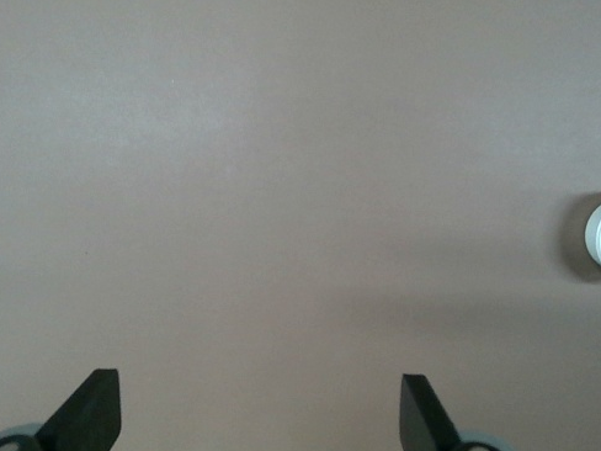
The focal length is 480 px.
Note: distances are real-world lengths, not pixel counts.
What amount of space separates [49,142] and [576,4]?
706mm

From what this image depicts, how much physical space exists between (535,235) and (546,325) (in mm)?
125

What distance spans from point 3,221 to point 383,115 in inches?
20.96

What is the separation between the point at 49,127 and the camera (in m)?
0.624

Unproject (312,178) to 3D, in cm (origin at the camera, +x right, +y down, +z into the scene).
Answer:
(1.5, -6.3, 63.1)

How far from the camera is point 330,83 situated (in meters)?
0.616

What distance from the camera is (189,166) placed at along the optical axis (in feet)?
2.066

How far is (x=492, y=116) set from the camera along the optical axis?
0.620 metres

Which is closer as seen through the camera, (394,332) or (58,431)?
(58,431)

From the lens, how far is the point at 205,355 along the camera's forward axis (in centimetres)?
66.1

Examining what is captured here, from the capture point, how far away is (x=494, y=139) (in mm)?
624

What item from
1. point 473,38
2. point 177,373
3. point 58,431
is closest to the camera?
point 58,431

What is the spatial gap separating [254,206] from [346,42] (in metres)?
0.243

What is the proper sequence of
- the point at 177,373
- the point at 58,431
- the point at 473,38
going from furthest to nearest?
the point at 177,373, the point at 473,38, the point at 58,431

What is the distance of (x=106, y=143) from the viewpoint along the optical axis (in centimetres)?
62.6

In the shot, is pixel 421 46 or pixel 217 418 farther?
pixel 217 418

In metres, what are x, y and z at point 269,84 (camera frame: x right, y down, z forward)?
(-0.041, -0.183, 0.616)

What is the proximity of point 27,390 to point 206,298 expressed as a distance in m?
0.292

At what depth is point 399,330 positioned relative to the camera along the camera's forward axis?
2.148 ft

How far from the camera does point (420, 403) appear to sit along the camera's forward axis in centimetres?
13.0

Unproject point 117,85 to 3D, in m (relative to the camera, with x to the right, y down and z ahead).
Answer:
(-0.240, -0.183, 0.617)

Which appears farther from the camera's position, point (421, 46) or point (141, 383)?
point (141, 383)

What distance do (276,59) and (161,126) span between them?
0.173m
